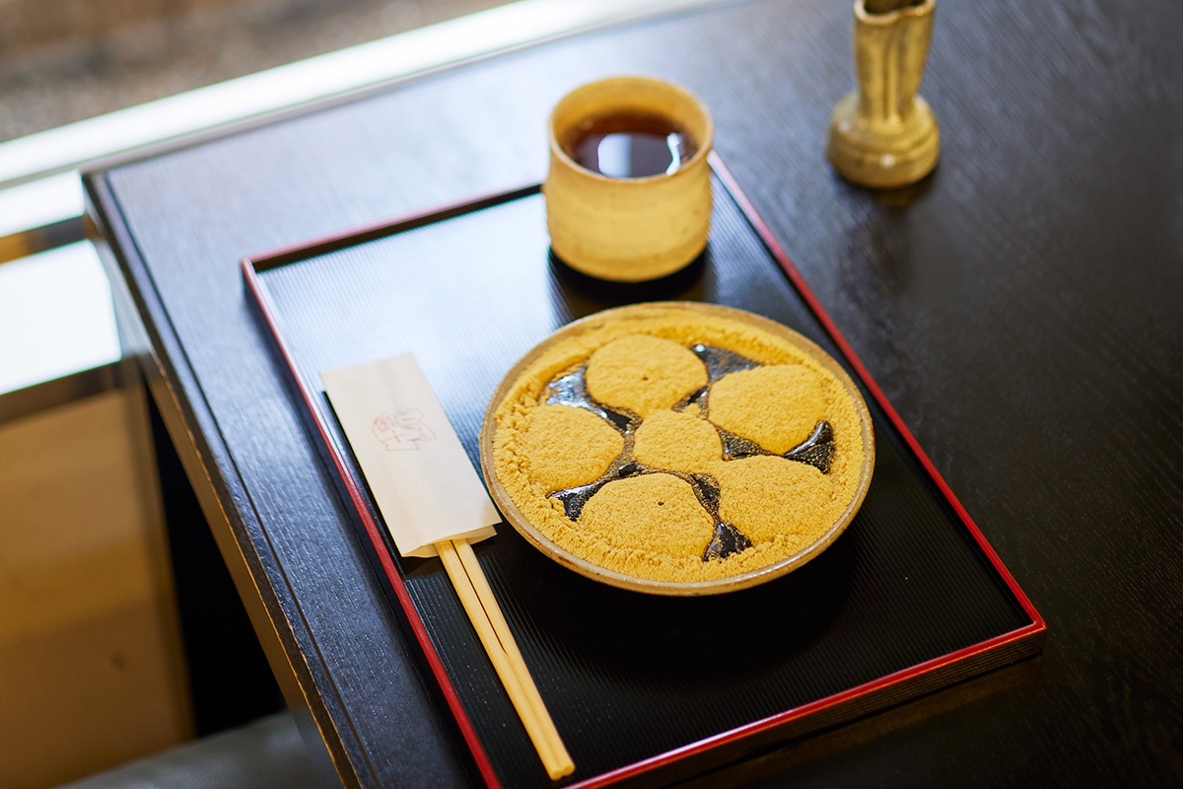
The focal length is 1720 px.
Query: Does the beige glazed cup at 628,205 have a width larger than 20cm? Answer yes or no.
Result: No
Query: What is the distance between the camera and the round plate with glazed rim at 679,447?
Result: About 71.9cm
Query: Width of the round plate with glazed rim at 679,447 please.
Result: About 16.3cm
